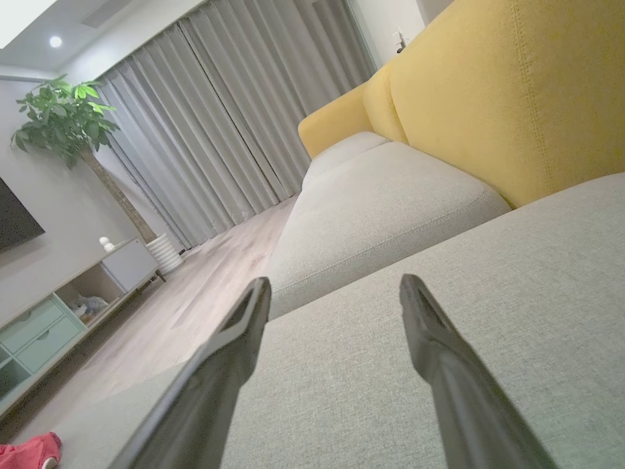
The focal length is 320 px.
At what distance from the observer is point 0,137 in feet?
8.704

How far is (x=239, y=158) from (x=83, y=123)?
4.690 feet

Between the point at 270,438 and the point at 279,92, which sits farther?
the point at 279,92

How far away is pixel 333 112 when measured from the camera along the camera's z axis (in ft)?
9.124

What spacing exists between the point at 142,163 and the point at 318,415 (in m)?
4.172

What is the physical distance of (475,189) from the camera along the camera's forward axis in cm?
62.1

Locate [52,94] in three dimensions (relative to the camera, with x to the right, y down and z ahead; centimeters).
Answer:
(-221.8, -119.6, 287.6)

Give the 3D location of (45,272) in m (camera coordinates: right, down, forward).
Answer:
(-2.009, 0.289, 2.464)

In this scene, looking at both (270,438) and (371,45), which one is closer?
(270,438)

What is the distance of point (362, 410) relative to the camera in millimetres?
235

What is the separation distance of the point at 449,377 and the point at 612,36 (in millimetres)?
596

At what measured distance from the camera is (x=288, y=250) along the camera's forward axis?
0.794 metres

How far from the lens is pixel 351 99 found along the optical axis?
8.782ft

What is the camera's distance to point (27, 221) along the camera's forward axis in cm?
244.0

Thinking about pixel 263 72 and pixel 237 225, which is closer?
pixel 263 72

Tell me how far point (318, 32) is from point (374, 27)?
887mm

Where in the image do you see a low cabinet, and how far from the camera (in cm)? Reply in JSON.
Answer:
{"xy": [31, 326], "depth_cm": 188.0}

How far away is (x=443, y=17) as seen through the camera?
723mm
